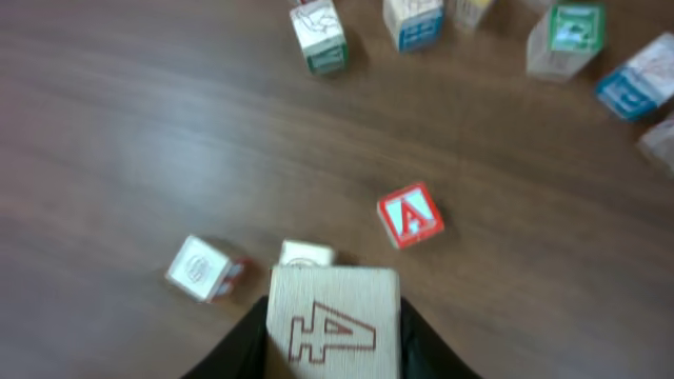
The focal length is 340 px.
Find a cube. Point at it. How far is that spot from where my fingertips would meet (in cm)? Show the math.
Where the fingertips would meet: pixel (333, 313), depth ≈ 9.5 cm
Cube: pixel (410, 215), depth ≈ 19.8 cm
Ahead = object depth − fingertip depth = 19.8 − 9.5 = 10.3 cm
Right of the fingertips ≈ 4.4 cm
Down from the fingertips ≈ -1.9 cm
Total distance = √(ahead² + right² + down²) = √(10.3² + 4.4² + (-1.9)²) = 11.4 cm
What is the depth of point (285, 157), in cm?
24.5
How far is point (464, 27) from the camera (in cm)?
24.5
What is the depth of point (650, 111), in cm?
22.0
